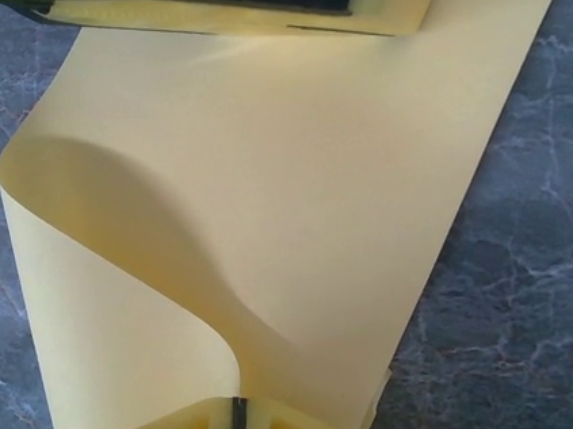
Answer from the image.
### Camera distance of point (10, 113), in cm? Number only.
13.0

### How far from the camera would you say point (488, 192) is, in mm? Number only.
93

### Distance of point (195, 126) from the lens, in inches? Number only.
4.3

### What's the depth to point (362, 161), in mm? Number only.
98

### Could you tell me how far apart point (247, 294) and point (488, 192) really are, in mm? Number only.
47

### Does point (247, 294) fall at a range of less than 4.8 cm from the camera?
nope

